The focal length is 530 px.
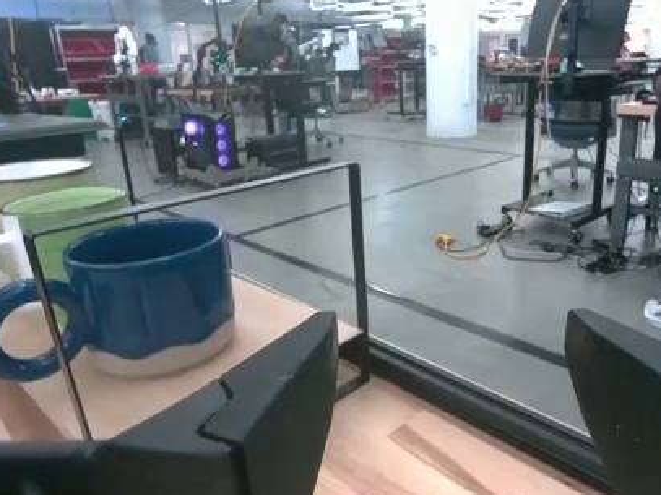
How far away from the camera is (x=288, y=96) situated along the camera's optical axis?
5031 mm

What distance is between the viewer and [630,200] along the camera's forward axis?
8.954 feet

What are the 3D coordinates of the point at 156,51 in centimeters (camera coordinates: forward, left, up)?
(488.2, 152.4, 175.4)

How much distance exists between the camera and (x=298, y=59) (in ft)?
16.531

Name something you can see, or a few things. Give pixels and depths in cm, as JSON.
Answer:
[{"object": "blue mug", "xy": [124, 301], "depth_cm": 35.9}, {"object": "green mug", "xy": [59, 210], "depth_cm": 43.1}]

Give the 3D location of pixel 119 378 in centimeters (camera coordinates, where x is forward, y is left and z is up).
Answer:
(38.9, 14.4, -9.1)

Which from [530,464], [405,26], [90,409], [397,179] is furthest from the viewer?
[405,26]

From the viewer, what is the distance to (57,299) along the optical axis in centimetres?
36.2

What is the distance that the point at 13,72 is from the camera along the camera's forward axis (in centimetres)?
141.0

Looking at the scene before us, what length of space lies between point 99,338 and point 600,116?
3275mm

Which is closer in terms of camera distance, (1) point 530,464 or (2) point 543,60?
(1) point 530,464

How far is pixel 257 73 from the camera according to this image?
4862 millimetres

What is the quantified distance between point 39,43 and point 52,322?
5055mm

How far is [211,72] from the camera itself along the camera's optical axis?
482.7 centimetres

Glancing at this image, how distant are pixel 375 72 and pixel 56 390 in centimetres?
542.5

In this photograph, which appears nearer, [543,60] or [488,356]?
[488,356]

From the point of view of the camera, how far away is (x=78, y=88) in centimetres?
470.6

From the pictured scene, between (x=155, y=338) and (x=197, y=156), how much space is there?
452.6 cm
